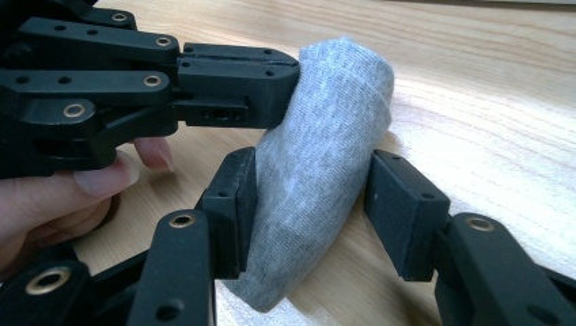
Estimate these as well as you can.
How far into the scene is the point at (313, 63), counting from the camera?
Answer:
8.7 cm
Is the point at (124, 216) or is the point at (296, 163) the farther one from the camera?
Answer:
the point at (124, 216)
Check: the point at (448, 131) nearer than 23 cm to camera?
Answer:
yep
Measure how far the point at (313, 63) and the point at (124, 216) are from each other.
Answer:
13.4 cm
distance from camera to the point at (271, 162)?
Answer:
9.2 cm
